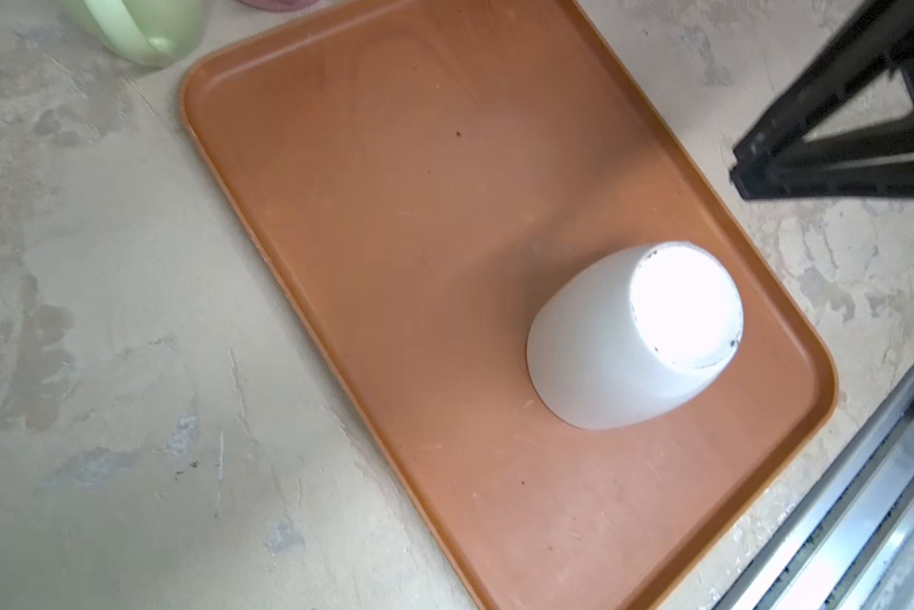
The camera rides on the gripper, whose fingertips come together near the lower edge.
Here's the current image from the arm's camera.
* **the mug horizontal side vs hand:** Right.
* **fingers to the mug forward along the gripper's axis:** 12 cm.
